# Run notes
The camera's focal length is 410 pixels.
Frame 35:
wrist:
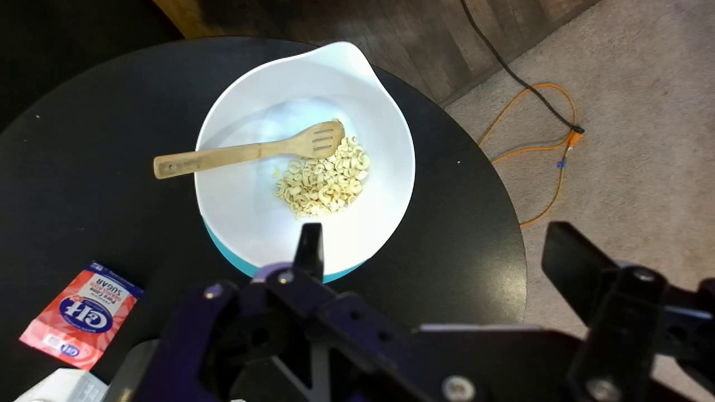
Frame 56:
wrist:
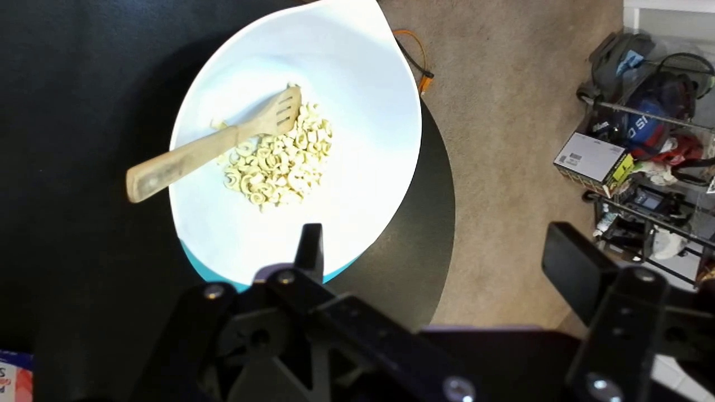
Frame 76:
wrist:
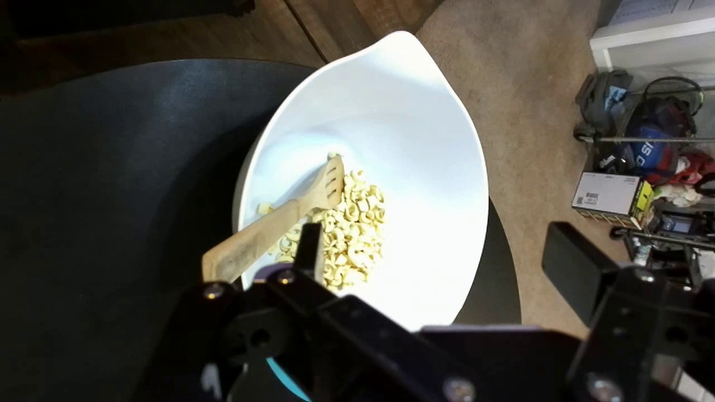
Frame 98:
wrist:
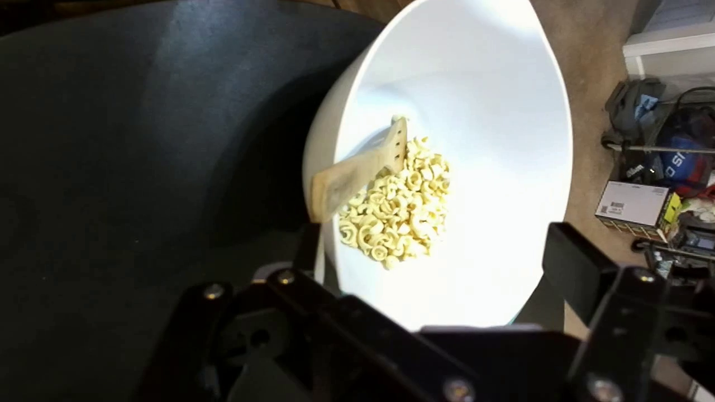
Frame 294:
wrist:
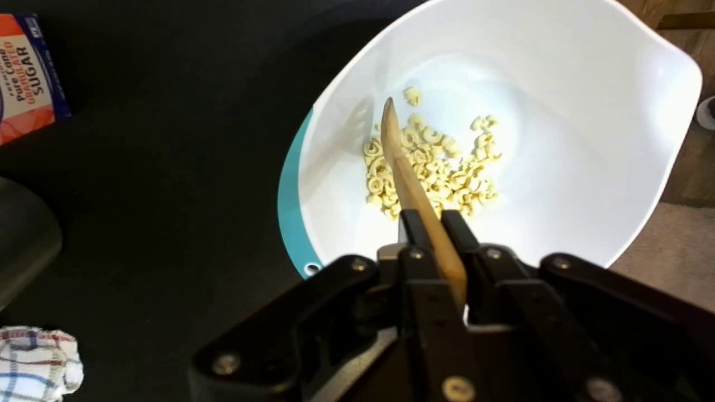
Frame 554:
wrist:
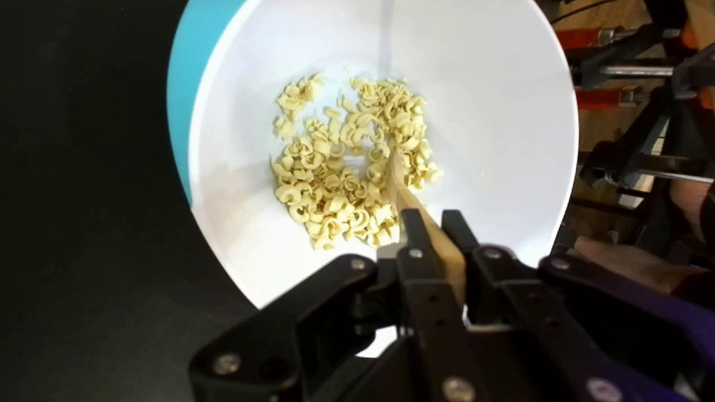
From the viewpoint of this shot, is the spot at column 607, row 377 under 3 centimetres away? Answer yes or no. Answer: no
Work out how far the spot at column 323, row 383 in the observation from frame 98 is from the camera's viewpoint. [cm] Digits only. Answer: 10.0
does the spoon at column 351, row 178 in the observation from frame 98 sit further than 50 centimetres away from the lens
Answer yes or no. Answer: no
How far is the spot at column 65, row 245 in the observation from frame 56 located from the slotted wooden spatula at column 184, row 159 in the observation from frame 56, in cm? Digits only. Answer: 24.3
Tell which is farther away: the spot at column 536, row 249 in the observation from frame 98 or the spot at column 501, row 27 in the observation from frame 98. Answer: spot at column 536, row 249 in the observation from frame 98
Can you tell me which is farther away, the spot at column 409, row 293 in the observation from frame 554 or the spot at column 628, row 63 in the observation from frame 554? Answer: spot at column 628, row 63 in the observation from frame 554
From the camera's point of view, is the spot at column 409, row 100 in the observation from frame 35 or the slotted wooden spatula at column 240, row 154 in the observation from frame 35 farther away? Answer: spot at column 409, row 100 in the observation from frame 35
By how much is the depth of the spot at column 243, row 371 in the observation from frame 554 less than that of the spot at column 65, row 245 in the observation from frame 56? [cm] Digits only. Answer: 37.9
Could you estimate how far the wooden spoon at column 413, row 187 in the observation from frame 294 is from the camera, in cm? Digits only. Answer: 18.9
